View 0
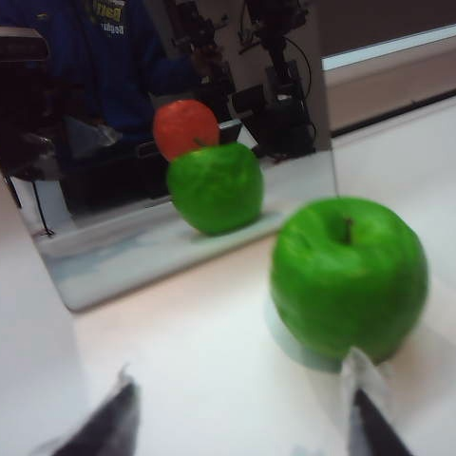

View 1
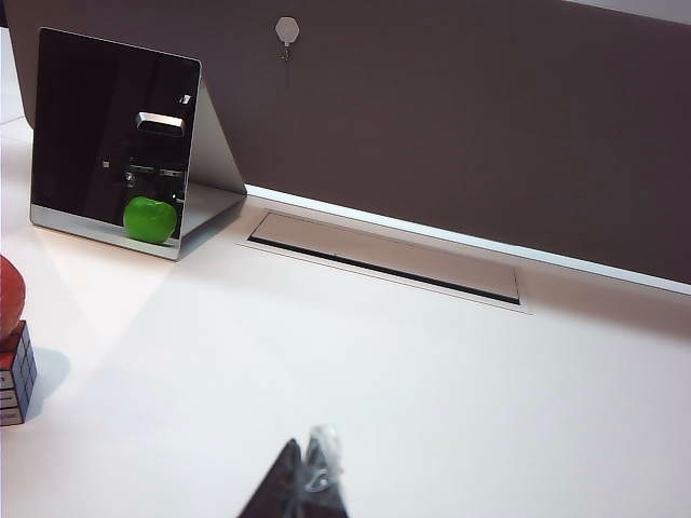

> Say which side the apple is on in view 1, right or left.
Left
